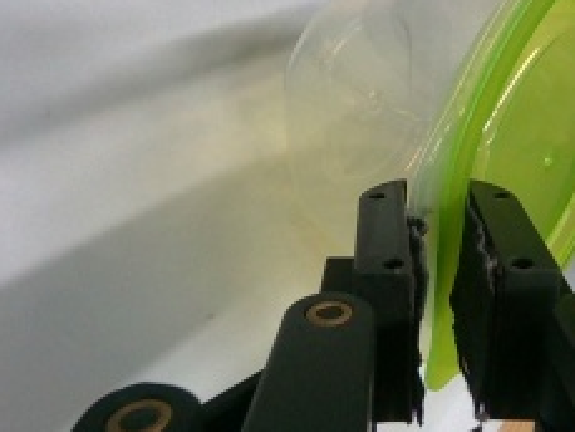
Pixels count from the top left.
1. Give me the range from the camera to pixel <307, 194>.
Around 0.171 m
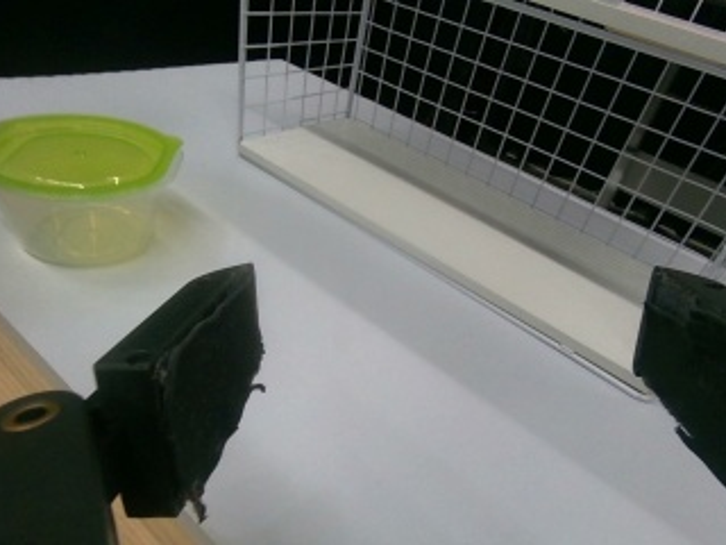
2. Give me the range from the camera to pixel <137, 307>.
Around 0.295 m
